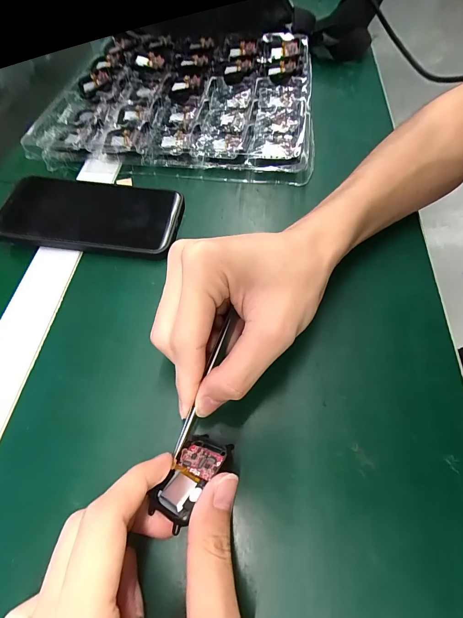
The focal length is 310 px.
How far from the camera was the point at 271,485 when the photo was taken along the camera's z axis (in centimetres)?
18.4

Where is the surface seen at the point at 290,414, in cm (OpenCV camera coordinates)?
(3.9, 6.9, 20.3)

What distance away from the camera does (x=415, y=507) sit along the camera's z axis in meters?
0.17

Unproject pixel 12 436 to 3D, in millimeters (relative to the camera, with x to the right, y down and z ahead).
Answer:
(-138, 80, 196)

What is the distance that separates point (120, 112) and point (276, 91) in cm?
18.6

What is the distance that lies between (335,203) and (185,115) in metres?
0.23

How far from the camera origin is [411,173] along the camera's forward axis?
24.0 centimetres

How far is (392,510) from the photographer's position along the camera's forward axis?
173 mm

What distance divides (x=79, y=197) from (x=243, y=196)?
154 mm

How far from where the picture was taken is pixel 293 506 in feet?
0.58

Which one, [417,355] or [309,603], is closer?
[309,603]

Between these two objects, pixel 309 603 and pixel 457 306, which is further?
pixel 457 306

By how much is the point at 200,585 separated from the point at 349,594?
0.08m

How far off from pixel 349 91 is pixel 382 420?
418 mm

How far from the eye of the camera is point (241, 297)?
17.5cm

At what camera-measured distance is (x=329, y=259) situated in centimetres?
20.0

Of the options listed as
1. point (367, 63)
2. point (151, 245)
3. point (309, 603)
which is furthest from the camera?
point (367, 63)

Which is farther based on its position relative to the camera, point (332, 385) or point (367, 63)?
point (367, 63)

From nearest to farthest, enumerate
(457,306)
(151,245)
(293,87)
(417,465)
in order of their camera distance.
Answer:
1. (417,465)
2. (151,245)
3. (293,87)
4. (457,306)

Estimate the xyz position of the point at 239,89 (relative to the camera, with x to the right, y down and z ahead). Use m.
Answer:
(0.010, -0.264, 0.375)

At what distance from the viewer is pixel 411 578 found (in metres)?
0.16

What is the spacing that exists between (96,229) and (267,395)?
0.20 meters

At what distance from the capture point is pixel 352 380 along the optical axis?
0.21m
